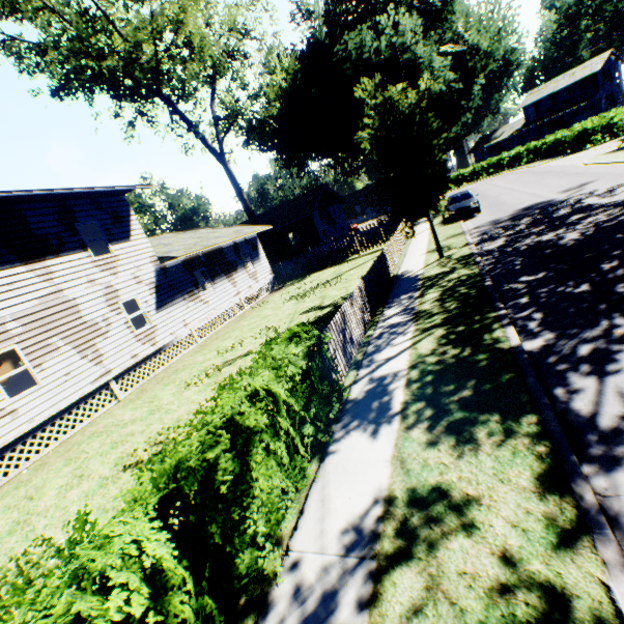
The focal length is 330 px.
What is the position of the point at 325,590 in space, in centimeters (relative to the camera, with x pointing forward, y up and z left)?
(338, -286, -14)

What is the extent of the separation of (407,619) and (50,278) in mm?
14421

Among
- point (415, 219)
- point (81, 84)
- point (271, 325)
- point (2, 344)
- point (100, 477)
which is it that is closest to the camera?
point (100, 477)

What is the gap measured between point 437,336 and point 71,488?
9407 mm

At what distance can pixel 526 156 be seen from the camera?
4483 centimetres

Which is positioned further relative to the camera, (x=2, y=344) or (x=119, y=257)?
(x=119, y=257)

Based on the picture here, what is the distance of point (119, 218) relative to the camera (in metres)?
15.3

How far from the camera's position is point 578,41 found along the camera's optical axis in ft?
258

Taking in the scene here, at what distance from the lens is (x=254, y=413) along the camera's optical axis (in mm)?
4143

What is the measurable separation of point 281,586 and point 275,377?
8.03 ft

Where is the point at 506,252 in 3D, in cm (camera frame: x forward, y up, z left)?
(1206, 215, -703)

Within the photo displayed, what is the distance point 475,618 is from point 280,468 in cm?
255

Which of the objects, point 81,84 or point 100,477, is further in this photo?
point 81,84

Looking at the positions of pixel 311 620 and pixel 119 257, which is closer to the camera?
pixel 311 620

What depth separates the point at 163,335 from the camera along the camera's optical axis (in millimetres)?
15744

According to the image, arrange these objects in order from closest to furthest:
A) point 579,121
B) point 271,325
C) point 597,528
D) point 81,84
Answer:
point 597,528 → point 271,325 → point 81,84 → point 579,121

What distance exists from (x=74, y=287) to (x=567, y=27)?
4281 inches

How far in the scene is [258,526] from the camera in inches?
151

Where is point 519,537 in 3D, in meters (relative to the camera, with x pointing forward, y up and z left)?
(3.16, -2.15, -1.98)

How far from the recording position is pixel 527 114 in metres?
56.8

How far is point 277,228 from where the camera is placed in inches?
1206

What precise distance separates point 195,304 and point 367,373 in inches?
522

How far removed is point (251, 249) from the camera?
79.7 ft
